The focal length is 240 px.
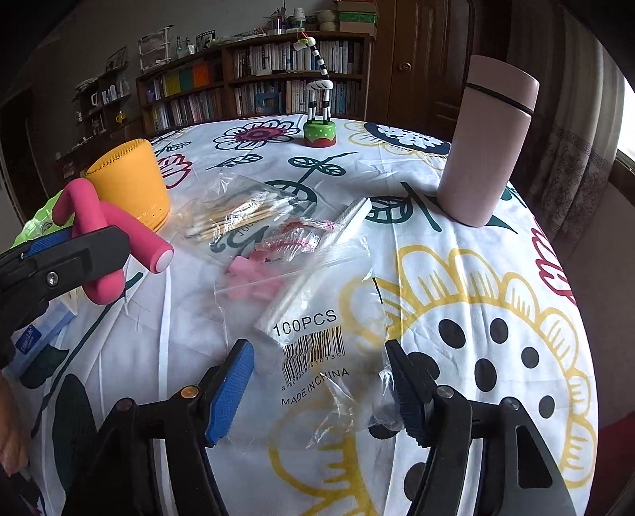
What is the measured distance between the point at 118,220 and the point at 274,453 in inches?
5.00

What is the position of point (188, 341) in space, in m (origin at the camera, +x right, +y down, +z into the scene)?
(-0.075, 0.035, 0.122)

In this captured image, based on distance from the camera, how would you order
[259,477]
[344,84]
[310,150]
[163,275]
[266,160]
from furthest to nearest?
[344,84], [310,150], [266,160], [163,275], [259,477]

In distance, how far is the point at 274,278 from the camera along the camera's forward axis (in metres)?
0.146

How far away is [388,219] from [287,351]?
13.4 cm

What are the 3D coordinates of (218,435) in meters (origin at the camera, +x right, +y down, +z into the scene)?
(-0.034, 0.052, 0.064)

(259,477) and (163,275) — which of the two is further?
(163,275)

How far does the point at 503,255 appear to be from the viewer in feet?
0.566

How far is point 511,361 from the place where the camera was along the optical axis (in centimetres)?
11.2

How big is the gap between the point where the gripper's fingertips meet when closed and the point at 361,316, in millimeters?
29

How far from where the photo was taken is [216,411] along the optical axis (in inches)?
2.67

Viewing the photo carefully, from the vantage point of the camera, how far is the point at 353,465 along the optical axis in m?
0.086

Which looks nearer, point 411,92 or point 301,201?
point 301,201

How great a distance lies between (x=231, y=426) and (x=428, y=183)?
28.0 centimetres

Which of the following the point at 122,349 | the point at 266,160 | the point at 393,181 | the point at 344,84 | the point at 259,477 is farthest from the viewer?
the point at 344,84

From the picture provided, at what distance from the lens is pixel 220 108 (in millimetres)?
1187

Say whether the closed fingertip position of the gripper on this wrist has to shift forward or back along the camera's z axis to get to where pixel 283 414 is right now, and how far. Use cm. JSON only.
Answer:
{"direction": "back", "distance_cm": 2.8}

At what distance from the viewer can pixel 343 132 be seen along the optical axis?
0.336 metres

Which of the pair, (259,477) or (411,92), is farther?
(411,92)

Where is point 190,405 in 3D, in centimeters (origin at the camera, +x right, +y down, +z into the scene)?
(-4.3, 4.2, 6.5)

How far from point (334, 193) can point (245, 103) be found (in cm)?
144.7

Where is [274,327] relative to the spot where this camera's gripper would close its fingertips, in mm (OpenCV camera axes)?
(-25, -10, 1)

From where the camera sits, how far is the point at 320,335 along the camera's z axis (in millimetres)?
128

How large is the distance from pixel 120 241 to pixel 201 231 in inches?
4.07

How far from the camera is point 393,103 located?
1.135m

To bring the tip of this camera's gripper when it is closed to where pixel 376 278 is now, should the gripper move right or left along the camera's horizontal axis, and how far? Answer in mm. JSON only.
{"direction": "right", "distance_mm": 35}

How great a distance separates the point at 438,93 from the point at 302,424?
65.80 inches
